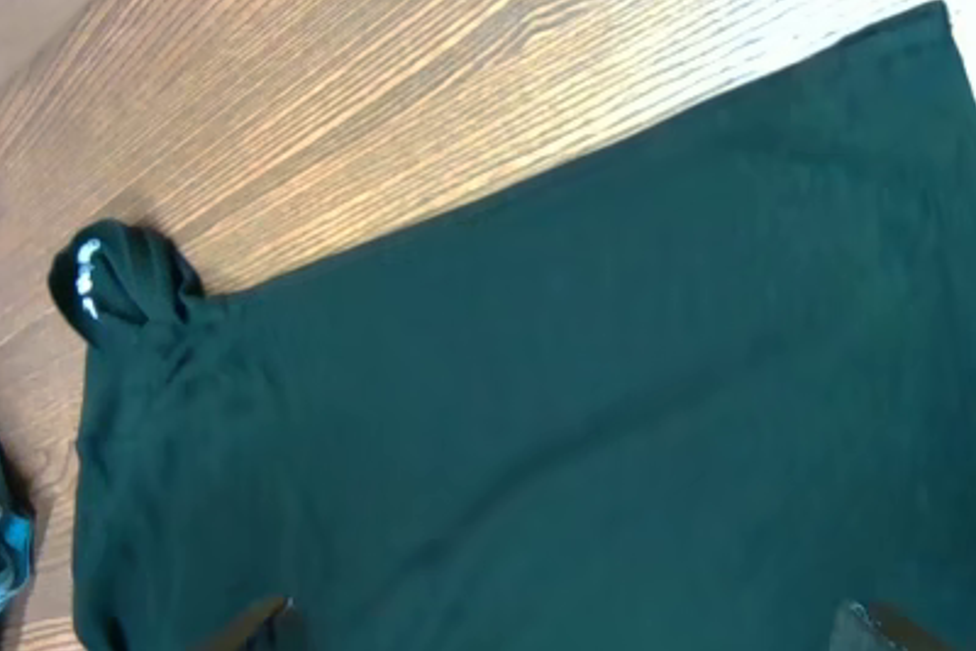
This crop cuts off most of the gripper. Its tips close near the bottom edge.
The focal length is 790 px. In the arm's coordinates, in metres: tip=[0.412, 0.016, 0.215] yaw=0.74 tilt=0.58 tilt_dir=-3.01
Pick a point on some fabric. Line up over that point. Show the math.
Fabric: at (616, 423)
Spot straight below the gripper: (859, 385)
Offset right in the image ~ -0.099 m
Offset up in the image ~ -0.024 m
Image right, in the arm's axes = (cos(yaw), sin(yaw)) = (cos(0.74), sin(0.74)) = (0.738, 0.674)
Image up, in the arm's axes = (-sin(yaw), cos(yaw)) = (-0.674, 0.738)
Move = offset right * image right + offset up * image up = -0.099 * (0.738, 0.674) + (-0.024) * (-0.674, 0.738) = (-0.057, -0.084) m
New position = tip + move = (0.412, 0.016) + (-0.057, -0.084) = (0.355, -0.068) m
Length of the move = sqrt((-0.057)**2 + (-0.084)**2) = 0.102 m
Lined up to begin with (within 0.02 m)? 0.102 >= 0.02, so no
